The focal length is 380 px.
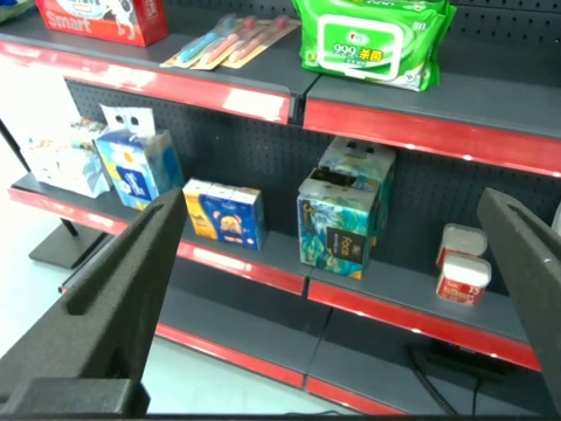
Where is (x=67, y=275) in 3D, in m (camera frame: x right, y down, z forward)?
(-0.750, 0.231, 1.410)

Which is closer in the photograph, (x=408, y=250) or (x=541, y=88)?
(x=541, y=88)

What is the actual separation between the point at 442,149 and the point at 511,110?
0.099 meters

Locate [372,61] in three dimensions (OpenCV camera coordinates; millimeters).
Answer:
(122, -196, 502)

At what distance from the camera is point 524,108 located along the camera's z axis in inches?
18.17

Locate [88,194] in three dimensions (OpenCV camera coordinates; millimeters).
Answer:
(-466, -38, 972)

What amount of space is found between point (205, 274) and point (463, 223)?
2.568 ft

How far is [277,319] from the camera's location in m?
1.097

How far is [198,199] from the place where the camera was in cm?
78.0

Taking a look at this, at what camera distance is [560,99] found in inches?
18.71

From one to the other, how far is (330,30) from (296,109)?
11.0cm

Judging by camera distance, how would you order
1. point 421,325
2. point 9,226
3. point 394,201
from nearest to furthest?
point 421,325, point 394,201, point 9,226

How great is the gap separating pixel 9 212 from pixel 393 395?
5.448ft

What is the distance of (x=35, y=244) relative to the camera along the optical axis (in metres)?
1.528

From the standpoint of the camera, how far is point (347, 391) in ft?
3.105

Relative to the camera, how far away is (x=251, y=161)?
3.321 feet

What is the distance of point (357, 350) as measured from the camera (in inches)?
40.12

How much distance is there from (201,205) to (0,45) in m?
0.431

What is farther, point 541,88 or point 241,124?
point 241,124

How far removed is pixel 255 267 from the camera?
0.806m

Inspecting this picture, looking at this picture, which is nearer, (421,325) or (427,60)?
(427,60)

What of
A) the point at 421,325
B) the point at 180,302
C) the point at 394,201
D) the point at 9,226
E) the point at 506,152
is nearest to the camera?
the point at 506,152

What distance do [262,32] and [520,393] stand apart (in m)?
1.028
